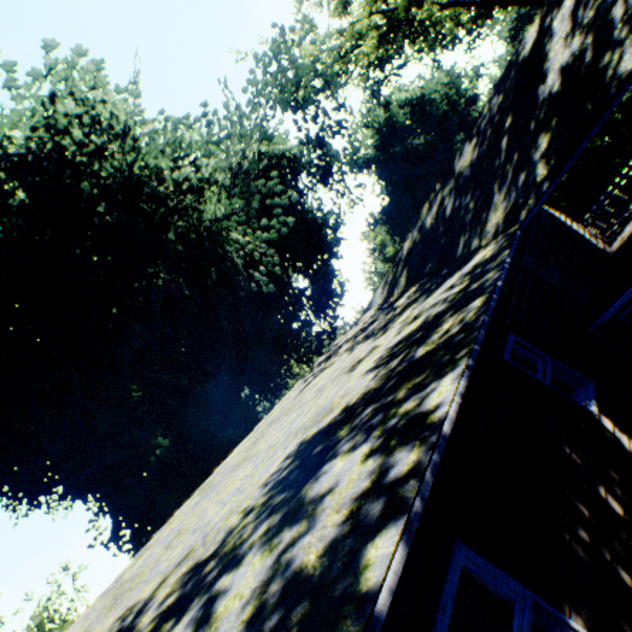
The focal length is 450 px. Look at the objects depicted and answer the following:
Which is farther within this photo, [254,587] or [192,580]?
[192,580]

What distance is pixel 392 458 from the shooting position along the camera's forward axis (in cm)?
346

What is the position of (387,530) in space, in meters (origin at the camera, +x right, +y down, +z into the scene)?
(0.41, 1.26, 2.57)

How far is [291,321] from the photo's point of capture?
866 inches

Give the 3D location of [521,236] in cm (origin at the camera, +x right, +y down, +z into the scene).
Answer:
(581, -216, 1398)

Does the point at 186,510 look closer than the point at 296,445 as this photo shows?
No

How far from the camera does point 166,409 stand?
72.6ft

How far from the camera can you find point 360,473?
364 centimetres

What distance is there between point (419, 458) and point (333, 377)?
6.09 m

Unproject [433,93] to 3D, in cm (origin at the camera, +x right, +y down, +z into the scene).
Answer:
(1918, -3645, 8314)

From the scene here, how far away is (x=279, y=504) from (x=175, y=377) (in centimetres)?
1973

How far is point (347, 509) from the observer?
3204 millimetres

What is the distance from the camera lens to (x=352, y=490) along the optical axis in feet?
11.3

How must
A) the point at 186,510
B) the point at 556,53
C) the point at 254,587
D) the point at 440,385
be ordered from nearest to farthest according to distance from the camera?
the point at 254,587 < the point at 440,385 < the point at 186,510 < the point at 556,53

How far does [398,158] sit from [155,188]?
69.7m

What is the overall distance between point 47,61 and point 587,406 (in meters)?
16.5

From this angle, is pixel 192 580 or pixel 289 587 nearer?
pixel 289 587

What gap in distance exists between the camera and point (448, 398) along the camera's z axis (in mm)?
3760

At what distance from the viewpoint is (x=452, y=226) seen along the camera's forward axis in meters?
12.2

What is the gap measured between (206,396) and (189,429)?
2.44 meters

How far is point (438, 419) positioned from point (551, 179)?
669 centimetres

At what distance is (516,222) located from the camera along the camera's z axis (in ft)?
30.0

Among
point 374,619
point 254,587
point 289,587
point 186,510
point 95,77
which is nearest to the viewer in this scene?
point 374,619
